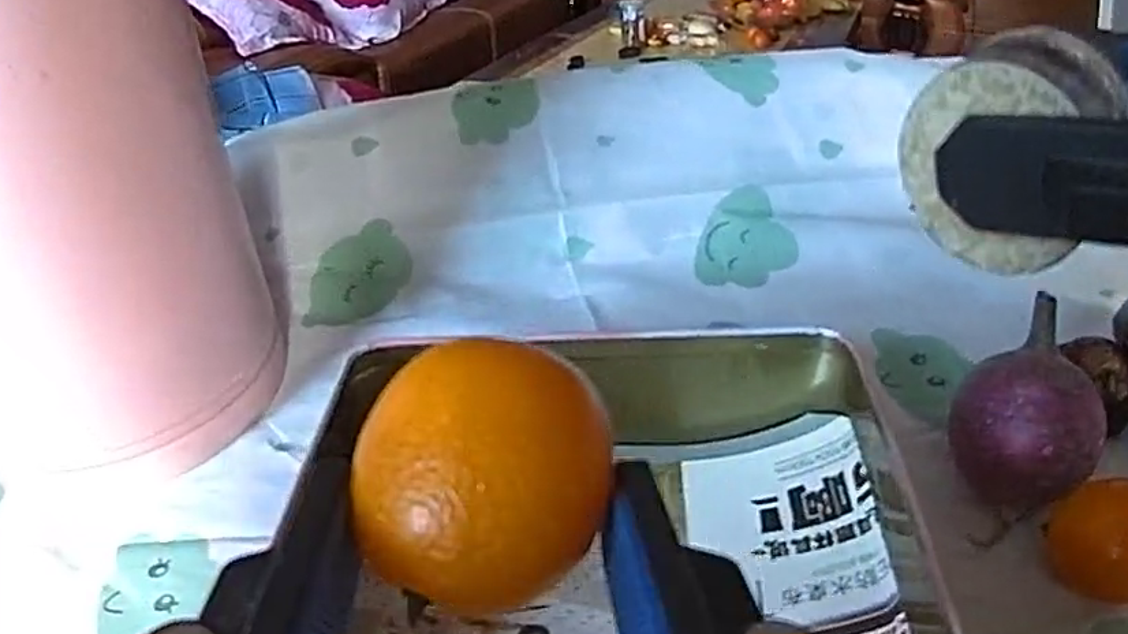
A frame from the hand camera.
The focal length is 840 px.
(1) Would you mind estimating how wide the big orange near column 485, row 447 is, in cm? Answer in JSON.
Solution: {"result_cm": 3.4}
